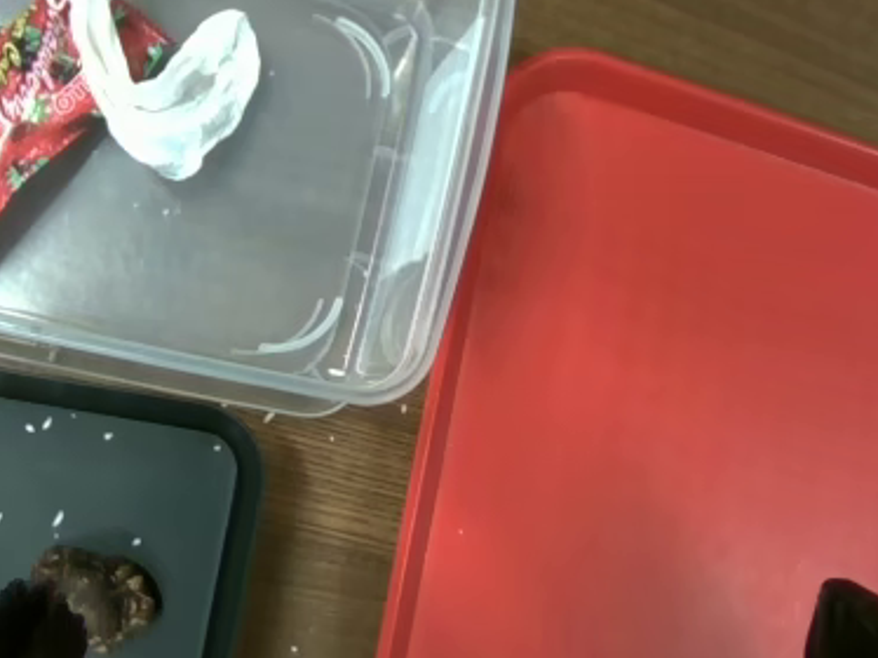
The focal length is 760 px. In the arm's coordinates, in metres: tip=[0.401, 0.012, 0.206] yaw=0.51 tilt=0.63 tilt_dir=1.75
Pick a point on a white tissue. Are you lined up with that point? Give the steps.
White tissue: pixel (174, 111)
Spot straight below the gripper: (313, 506)
Gap right in the image ≈ -0.058 m
Gap up in the image ≈ 0.144 m
Image right, in the arm's axes = (cos(yaw), sin(yaw)) = (cos(0.51), sin(0.51)) = (0.873, 0.488)
Image up, in the arm's axes = (-sin(yaw), cos(yaw)) = (-0.488, 0.873)
Move = gap right × image right + gap up × image up = -0.058 × (0.873, 0.488) + 0.144 × (-0.488, 0.873) = (-0.121, 0.097) m
Target = tip + move = (0.401, 0.012) + (-0.121, 0.097) = (0.280, 0.109) m
Distance to move = √((-0.121)² + 0.097²) = 0.155 m
Lined up (within 0.02 m)? 0.155 ≥ 0.02, so no
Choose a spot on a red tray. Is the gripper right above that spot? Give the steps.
Red tray: pixel (728, 391)
Spot straight below the gripper: (313, 506)
Gap right in the image ≈ 0.188 m
Gap up in the image ≈ 0.052 m
Image right, in the arm's axes = (cos(yaw), sin(yaw)) = (cos(0.51), sin(0.51)) = (0.873, 0.488)
Image up, in the arm's axes = (-sin(yaw), cos(yaw)) = (-0.488, 0.873)
Move = gap right × image right + gap up × image up = 0.188 × (0.873, 0.488) + 0.052 × (-0.488, 0.873) = (0.139, 0.137) m
Target = tip + move = (0.401, 0.012) + (0.139, 0.137) = (0.540, 0.149) m
Distance to move = √(0.139² + 0.137²) = 0.195 m
Lined up (within 0.02 m)? 0.195 ≥ 0.02, so no
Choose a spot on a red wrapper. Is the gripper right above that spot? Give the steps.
Red wrapper: pixel (8, 111)
Spot straight below the gripper: (313, 506)
Gap right in the image ≈ -0.117 m
Gap up in the image ≈ 0.141 m
Image right, in the arm's axes = (cos(yaw), sin(yaw)) = (cos(0.51), sin(0.51)) = (0.873, 0.488)
Image up, in the arm's axes = (-sin(yaw), cos(yaw)) = (-0.488, 0.873)
Move = gap right × image right + gap up × image up = -0.117 × (0.873, 0.488) + 0.141 × (-0.488, 0.873) = (-0.171, 0.066) m
Target = tip + move = (0.401, 0.012) + (-0.171, 0.066) = (0.230, 0.078) m
Distance to move = √((-0.171)² + 0.066²) = 0.183 m
Lined up (within 0.02 m)? 0.183 ≥ 0.02, so no
